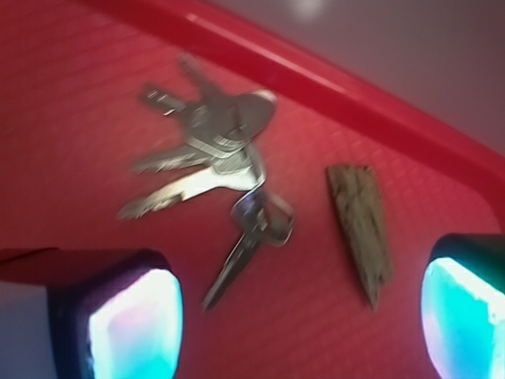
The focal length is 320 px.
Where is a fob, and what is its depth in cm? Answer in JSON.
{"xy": [362, 232], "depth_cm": 14.7}
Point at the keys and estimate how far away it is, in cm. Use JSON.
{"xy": [210, 151], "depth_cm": 14.7}
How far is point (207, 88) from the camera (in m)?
0.151
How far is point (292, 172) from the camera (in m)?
0.157
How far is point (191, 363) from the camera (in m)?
0.133
